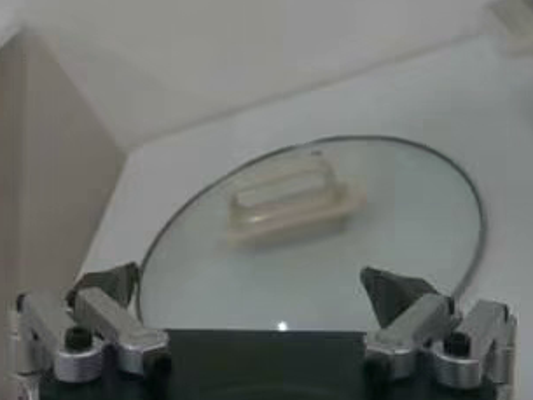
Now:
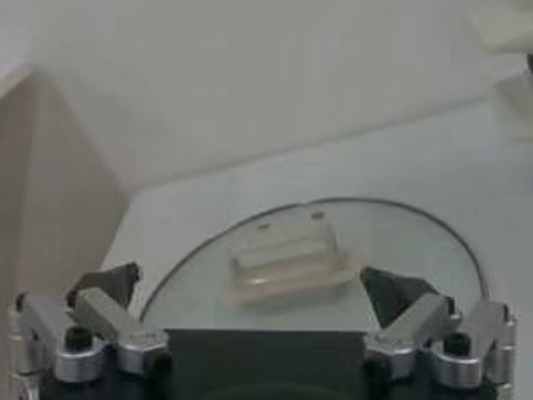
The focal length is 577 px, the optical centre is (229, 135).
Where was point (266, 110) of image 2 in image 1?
[258, 57]
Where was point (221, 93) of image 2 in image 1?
[212, 42]
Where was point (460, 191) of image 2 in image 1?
[456, 122]
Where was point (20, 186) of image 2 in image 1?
[16, 148]
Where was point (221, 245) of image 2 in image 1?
[220, 190]
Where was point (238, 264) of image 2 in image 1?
[237, 203]
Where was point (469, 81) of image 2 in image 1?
[461, 16]
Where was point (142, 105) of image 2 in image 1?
[133, 59]
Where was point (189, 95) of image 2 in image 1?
[180, 46]
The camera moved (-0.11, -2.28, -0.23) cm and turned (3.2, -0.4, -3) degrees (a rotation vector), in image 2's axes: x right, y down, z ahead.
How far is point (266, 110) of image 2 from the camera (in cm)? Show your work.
Same point in image 1: (258, 57)
Lens distortion: small
With the camera's turn undone = (258, 57) rotated by (-3.2, 0.4, 3) degrees = (265, 91)
Parallax in y = 91 − 110 = -19 px
Pixels from centre = 91 − 135 = -44 px
Depth = (focal length × move down − pixels from centre × move ahead) ÷ parallax = (577 × (-2.28) − (-44) × (-0.23)) ÷ (-19) = (-1315.56 − 10.12) ÷ (-19) = -1325.68 ÷ (-19) = 69.8 cm
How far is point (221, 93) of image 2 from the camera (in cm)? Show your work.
Same point in image 1: (212, 42)
Lens distortion: small
With the camera's turn undone = (212, 42) rotated by (-3.2, 0.4, 3) degrees = (220, 74)
Parallax in y = 74 − 93 = -19 px
Pixels from centre = 74 − 135 = -61 px
Depth = (focal length × move down − pixels from centre × move ahead) ÷ parallax = (577 × (-2.28) − (-61) × (-0.23)) ÷ (-19) = (-1315.56 − 14.03) ÷ (-19) = -1329.59 ÷ (-19) = 70.0 cm
